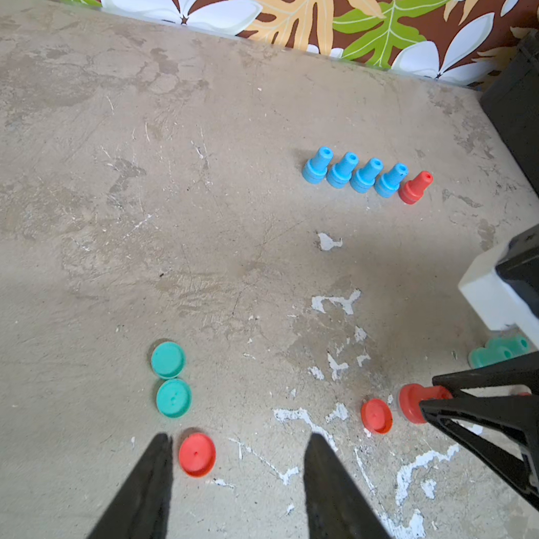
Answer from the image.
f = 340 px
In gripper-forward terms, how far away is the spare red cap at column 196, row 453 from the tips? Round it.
Roughly 10 cm.
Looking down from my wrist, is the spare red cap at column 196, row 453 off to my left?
Yes.
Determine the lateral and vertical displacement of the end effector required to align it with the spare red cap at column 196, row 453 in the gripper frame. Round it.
3 cm left and 14 cm down.
